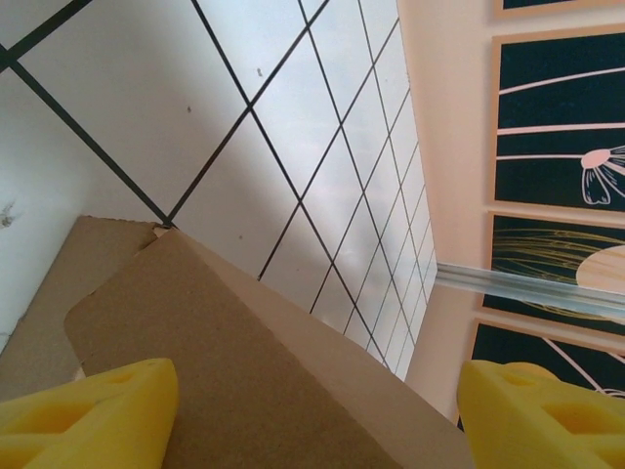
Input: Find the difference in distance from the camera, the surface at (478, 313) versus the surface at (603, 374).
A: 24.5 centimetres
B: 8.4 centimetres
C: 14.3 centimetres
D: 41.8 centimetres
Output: C
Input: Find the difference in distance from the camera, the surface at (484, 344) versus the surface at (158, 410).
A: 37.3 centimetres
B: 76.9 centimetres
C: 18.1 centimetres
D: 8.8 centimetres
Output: B
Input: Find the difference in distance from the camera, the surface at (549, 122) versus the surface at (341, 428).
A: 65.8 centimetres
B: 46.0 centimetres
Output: B
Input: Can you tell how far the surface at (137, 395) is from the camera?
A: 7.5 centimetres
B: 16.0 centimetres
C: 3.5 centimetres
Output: A
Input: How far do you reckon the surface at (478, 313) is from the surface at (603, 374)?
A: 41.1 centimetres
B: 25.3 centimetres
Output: B
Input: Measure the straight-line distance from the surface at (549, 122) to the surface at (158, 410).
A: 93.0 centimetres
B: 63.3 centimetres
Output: B
